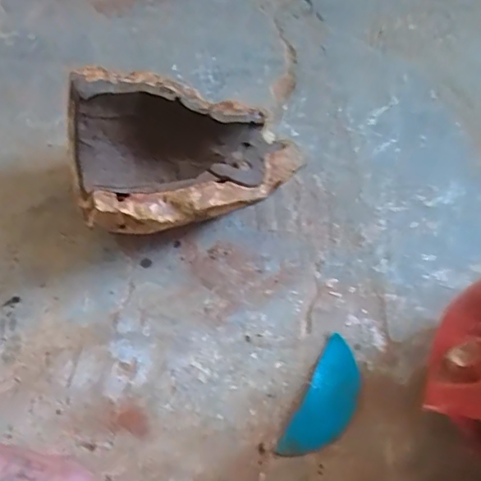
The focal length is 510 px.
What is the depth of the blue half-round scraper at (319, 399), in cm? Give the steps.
Edge pixels: (340, 334), (281, 456)
Physical size ≈ 11.9 cm
Size in the image = √((340 - 281)² + (456 - 334)²) = 136 px
Depth = focal length × physical size / size in the image = 510 × 11.9 / 136 = 44.6 cm
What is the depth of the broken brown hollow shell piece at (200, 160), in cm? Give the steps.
Edge pixels: (69, 151), (300, 151)
Physical size ≈ 24.9 cm
Size in the image = 300 - 69 = 231 px
Depth = focal length × physical size / size in the image = 510 × 24.9 / 231 = 55.0 cm
